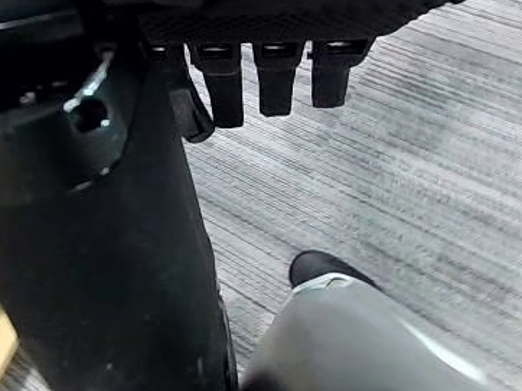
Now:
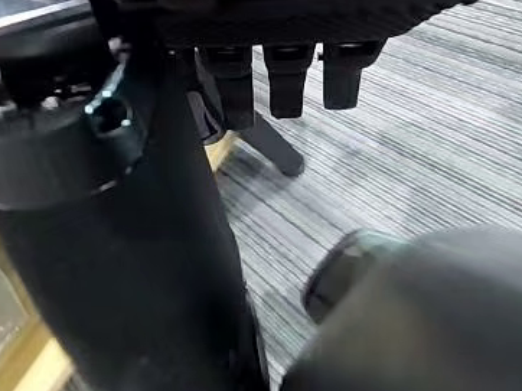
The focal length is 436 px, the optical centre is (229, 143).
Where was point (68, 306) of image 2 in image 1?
on the gripper
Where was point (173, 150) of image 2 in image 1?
on the gripper
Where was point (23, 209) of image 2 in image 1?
on the gripper
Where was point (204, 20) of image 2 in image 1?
on the gripper
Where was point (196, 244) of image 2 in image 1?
on the gripper
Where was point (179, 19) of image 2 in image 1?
on the gripper
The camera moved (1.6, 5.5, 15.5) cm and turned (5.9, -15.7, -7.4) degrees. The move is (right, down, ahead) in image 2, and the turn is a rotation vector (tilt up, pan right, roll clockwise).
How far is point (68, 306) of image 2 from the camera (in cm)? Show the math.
Same point in image 1: it moves with the camera, so can't triangulate
Depth ≈ 7.0 cm
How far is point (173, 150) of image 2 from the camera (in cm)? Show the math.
Same point in image 1: it moves with the camera, so can't triangulate
Depth ≈ 7.0 cm
